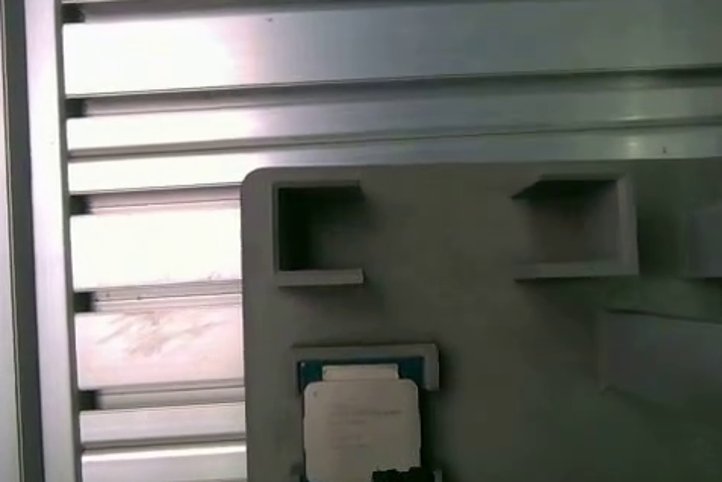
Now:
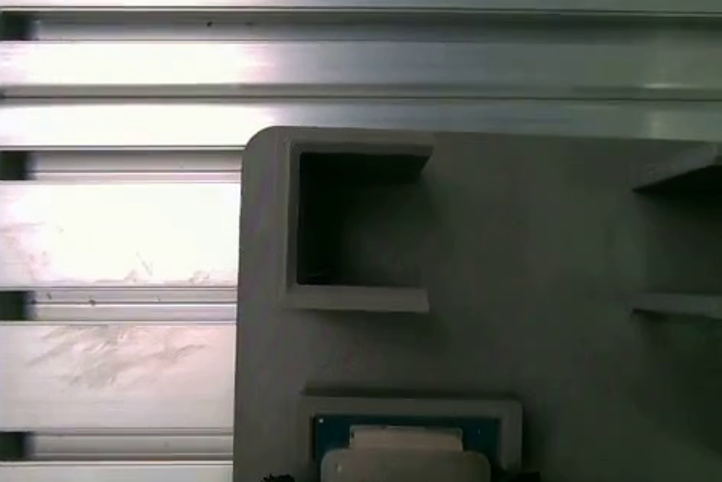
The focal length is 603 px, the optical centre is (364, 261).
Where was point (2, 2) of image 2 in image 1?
[68, 92]
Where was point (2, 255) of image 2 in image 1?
[76, 268]
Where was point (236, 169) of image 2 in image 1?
[237, 198]
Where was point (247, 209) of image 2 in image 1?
[245, 226]
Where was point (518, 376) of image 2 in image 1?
[438, 329]
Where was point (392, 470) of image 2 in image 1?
[352, 394]
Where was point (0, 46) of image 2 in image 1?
[68, 122]
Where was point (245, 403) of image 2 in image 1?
[251, 359]
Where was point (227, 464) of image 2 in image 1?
[241, 403]
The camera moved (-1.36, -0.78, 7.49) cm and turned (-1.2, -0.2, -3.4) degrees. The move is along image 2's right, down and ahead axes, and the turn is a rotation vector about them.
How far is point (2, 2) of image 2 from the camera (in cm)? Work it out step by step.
Same point in image 1: (68, 92)
Lens distortion: small
Without the rotation = (68, 92) rotated by (1.2, 0.2, 3.4) degrees = (80, 61)
Parallax in x = 80 - 2 = 78 px
Pixels from centre = 80 - 364 = -284 px
Depth = (focal length * move right - pixels from centre * move ahead) / parallax = (603 * (-1.36) - (-284) * 7.49) / 78 = (-820.08 - (-2127.16)) / 78 = 1307.08 / 78 = 16.8 cm
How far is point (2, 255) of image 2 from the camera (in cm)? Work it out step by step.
Same point in image 1: (76, 268)
Lens distortion: small
Without the rotation = (76, 268) rotated by (1.2, 0.2, 3.4) degrees = (79, 238)
Parallax in x = 79 - 2 = 77 px
Pixels from centre = 79 - 364 = -285 px
Depth = (focal length * move right - pixels from centre * move ahead) / parallax = (603 * (-1.36) - (-285) * 7.49) / 77 = (-820.08 - (-2134.65)) / 77 = 1314.57 / 77 = 17.1 cm
